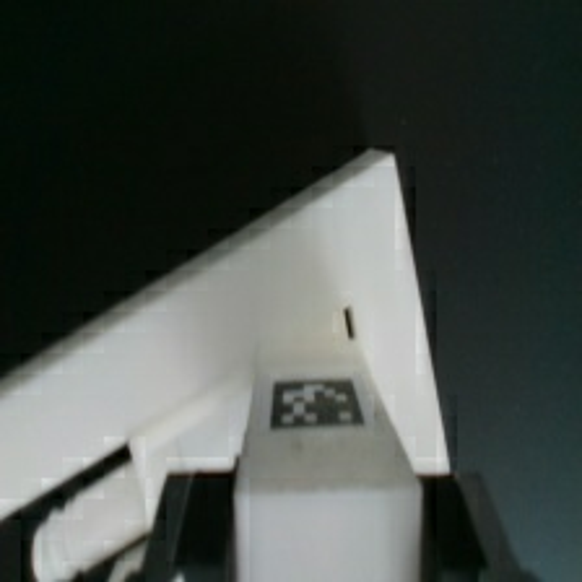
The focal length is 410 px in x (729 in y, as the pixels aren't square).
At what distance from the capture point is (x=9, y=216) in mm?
148

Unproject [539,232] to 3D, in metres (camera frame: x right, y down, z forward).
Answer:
(0.089, -0.011, 0.150)

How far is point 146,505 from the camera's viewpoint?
0.137 m

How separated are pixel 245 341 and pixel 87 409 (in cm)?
5.2

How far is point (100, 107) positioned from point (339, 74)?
0.276 ft

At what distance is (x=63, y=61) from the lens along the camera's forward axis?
0.468 ft

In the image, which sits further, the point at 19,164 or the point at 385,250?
the point at 19,164

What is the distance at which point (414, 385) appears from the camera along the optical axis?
12.7 centimetres

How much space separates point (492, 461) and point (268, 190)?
0.343 ft

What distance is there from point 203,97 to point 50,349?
0.078 m

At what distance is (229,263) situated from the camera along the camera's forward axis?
12.5cm

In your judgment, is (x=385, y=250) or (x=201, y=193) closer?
(x=385, y=250)

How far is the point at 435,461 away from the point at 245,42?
0.101m

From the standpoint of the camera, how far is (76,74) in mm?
143

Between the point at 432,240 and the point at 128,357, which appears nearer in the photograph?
the point at 128,357

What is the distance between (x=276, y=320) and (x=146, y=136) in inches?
2.44

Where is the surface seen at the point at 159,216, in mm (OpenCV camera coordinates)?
(-49, -14, 150)

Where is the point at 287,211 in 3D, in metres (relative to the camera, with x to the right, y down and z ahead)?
(-0.003, -0.013, 0.130)

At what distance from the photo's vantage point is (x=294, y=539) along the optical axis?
0.223 ft

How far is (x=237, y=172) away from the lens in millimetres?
149

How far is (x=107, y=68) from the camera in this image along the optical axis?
143mm
